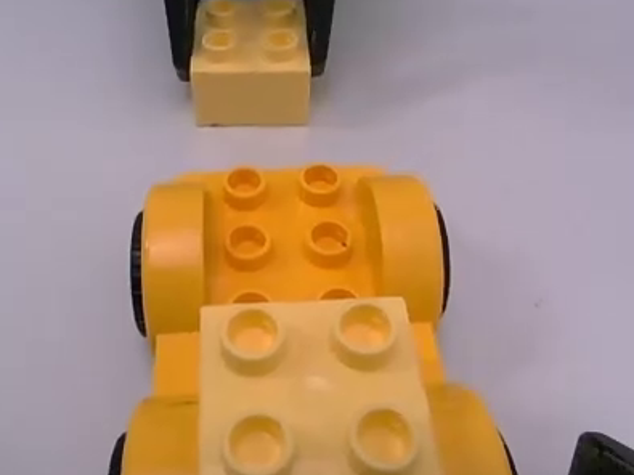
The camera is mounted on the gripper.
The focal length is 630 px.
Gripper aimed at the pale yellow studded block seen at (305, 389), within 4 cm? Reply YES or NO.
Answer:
YES
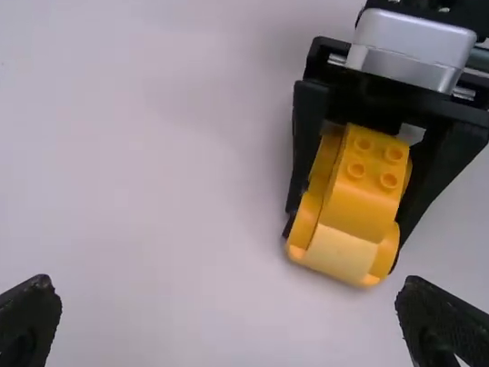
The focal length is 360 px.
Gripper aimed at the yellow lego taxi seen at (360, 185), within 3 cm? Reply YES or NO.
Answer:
NO
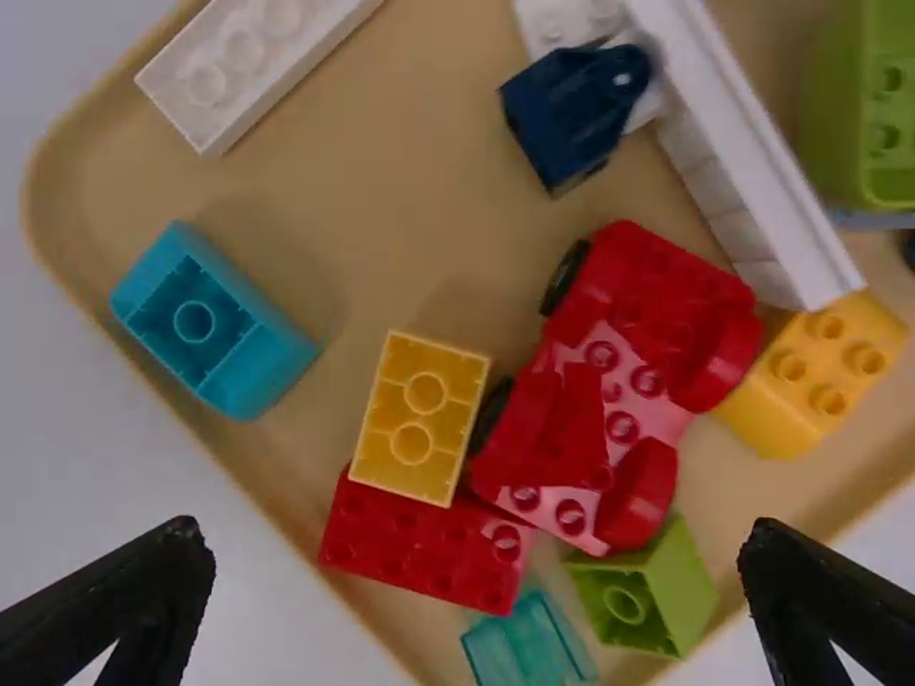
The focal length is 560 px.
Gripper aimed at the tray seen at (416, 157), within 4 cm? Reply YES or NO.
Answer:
NO
